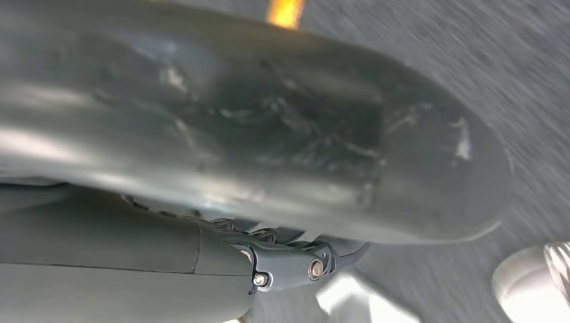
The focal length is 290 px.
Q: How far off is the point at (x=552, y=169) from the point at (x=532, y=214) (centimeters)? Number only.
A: 12.5
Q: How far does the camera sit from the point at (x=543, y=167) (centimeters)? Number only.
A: 63.5
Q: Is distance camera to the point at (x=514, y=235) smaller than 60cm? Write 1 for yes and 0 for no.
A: 0
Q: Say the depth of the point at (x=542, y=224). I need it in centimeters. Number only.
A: 68.2
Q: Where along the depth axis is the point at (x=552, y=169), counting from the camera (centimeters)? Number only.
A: 62.7
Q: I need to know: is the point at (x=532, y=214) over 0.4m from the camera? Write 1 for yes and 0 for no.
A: 1
